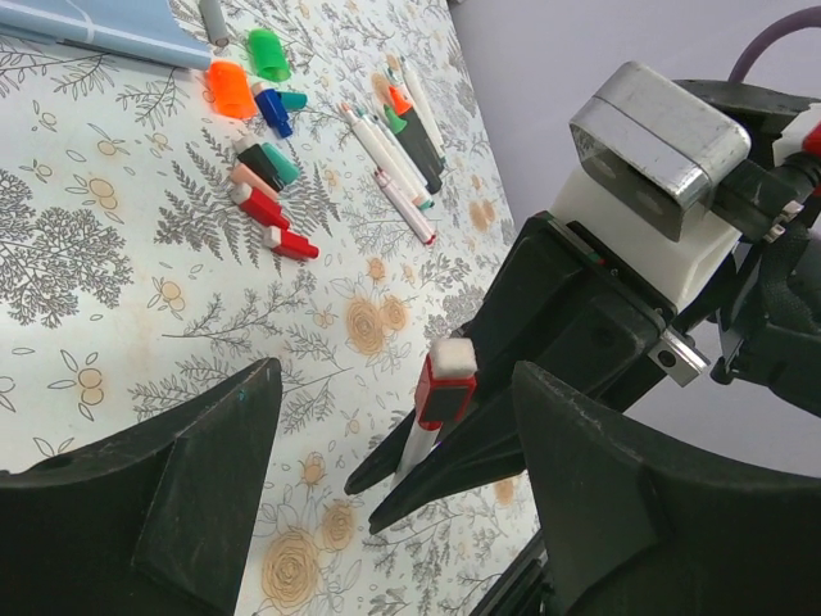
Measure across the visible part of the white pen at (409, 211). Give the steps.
True span ≈ 8.3 cm
Edges: (378, 171), (432, 241)
Span in pixels = √((432 − 378)² + (241 − 171)²) = 88 px
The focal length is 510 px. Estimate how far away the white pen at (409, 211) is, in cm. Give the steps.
Depth = focal length × true span / span in pixels = 510 × 8.3 / 88 = 48.1 cm
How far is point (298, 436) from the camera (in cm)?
30.4
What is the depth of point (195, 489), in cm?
8.9
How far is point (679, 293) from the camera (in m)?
0.167
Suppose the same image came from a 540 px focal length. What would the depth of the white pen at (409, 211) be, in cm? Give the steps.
Depth = focal length × true span / span in pixels = 540 × 8.3 / 88 = 50.9 cm
